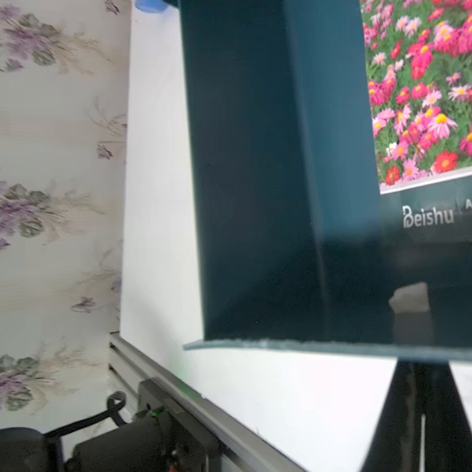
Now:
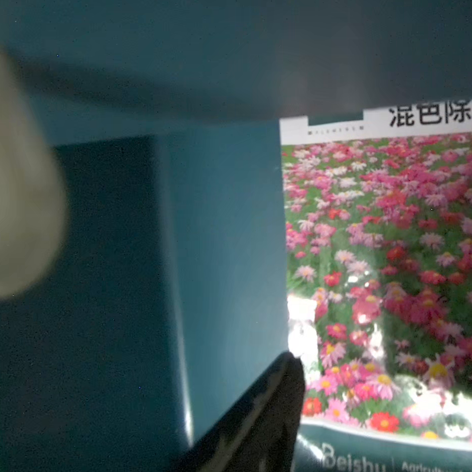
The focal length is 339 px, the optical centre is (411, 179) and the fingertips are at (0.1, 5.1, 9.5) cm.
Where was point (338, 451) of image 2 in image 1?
[415, 209]
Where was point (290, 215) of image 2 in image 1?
[365, 16]
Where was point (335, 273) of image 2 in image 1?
[397, 43]
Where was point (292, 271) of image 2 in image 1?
[370, 62]
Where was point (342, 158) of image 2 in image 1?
out of view
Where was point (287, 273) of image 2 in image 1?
[367, 65]
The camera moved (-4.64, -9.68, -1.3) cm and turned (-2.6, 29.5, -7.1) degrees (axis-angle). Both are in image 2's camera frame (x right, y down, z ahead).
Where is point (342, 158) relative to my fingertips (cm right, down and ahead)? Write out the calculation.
Match in image 1: out of view, so can't triangulate
Depth by eye: about 14.2 cm
Right of the camera = (x - centre x) * depth / focal length = (342 - 411) * 14.2 / 339 = -2.9 cm
Down from the camera = (y - centre y) * depth / focal length = (158 - 179) * 14.2 / 339 = -0.9 cm
From the fingertips = (right, down, depth) - fingertips = (-2.9, -0.9, 14.2) - (0.1, 5.1, 9.5) = (-3.0, -6.0, 4.7) cm
Between the fingers? no
